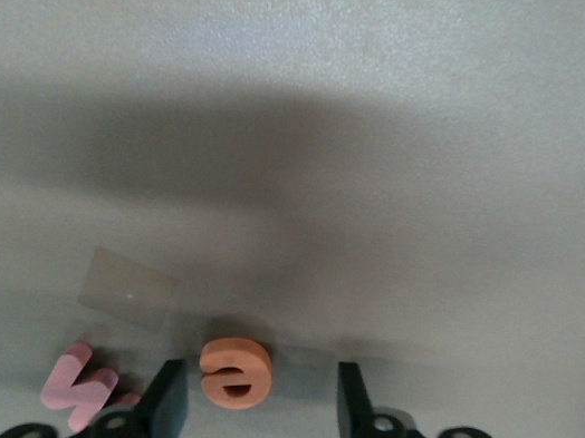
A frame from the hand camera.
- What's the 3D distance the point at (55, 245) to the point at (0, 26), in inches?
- 3 inches
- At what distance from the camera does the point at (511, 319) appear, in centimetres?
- 15 centimetres.
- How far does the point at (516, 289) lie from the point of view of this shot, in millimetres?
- Its depth is about 149 millimetres.
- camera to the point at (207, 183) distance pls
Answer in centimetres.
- The camera is 14 centimetres from the point at (207, 183).
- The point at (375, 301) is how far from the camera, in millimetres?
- Roughly 150 millimetres from the viewpoint.
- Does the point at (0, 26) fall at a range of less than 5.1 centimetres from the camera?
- No.
